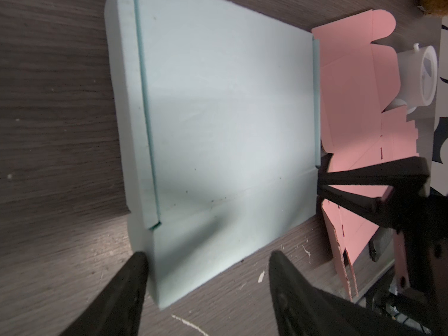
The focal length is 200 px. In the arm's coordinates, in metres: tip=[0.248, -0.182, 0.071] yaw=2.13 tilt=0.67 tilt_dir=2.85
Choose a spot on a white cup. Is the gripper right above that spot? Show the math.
White cup: pixel (416, 60)
Where the gripper would land: (193, 253)
Offset right in the image ≈ 0.372 m
Offset up in the image ≈ 0.163 m
Image right, in the arm's axes = (cos(yaw), sin(yaw)) = (cos(2.13), sin(2.13)) = (-0.531, 0.848)
Image up, in the arm's axes = (-sin(yaw), cos(yaw)) = (-0.848, -0.531)
Move = offset right × image right + offset up × image up = 0.372 × (-0.531, 0.848) + 0.163 × (-0.848, -0.531) = (-0.336, 0.229) m
New position = tip + move = (0.248, -0.182) + (-0.336, 0.229) = (-0.088, 0.047) m
Length of the move = √((-0.336)² + 0.229²) = 0.407 m
Lined up (within 0.02 m)? 0.407 ≥ 0.02, so no
